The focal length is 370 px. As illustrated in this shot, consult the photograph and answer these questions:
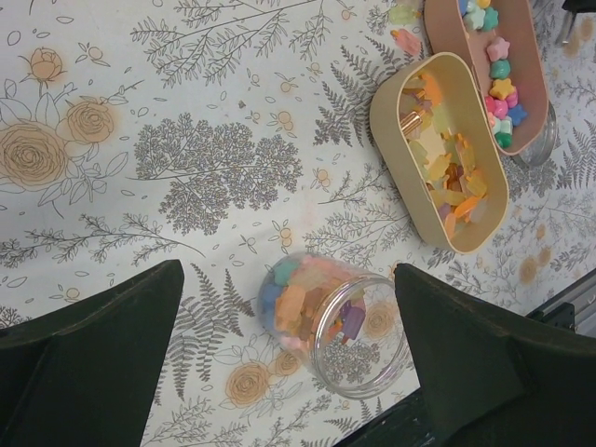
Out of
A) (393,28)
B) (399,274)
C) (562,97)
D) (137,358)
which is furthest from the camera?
(562,97)

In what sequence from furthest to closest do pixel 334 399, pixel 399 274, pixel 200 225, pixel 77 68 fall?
pixel 334 399 → pixel 200 225 → pixel 77 68 → pixel 399 274

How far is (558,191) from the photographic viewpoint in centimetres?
50.0

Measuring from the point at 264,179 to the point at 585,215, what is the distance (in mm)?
525

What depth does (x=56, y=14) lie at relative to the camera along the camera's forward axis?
0.726 feet

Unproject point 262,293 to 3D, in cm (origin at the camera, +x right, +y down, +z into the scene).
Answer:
(-2.4, 5.6, 30.5)

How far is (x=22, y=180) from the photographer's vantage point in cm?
22.4

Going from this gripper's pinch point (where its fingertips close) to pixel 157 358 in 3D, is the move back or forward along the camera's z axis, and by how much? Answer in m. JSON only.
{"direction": "back", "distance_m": 0.025}

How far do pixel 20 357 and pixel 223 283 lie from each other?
233 millimetres

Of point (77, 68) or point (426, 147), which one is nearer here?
point (77, 68)

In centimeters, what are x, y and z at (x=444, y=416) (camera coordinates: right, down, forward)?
(4.3, 5.3, 10.2)

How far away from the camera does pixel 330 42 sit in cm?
30.9

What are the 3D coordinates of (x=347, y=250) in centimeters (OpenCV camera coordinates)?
(5.4, 2.3, 34.6)

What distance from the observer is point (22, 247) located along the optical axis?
229mm

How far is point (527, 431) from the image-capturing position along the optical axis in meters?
0.069

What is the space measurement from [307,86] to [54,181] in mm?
202

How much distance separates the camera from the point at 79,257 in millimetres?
244

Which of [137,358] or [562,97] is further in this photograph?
[562,97]

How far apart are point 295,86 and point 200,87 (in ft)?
0.259

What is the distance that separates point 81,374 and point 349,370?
208mm

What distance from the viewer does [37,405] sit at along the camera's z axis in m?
0.066

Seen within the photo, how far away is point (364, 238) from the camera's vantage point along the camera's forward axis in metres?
0.353

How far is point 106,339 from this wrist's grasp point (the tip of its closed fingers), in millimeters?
75

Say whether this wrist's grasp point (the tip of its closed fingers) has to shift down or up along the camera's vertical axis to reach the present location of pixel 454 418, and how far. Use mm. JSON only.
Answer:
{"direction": "down", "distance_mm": 33}

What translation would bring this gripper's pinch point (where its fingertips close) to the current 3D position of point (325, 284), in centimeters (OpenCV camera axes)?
(2.6, 2.2, 10.6)

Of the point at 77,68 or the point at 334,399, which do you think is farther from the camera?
the point at 334,399

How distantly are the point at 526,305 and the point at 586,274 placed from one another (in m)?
0.159
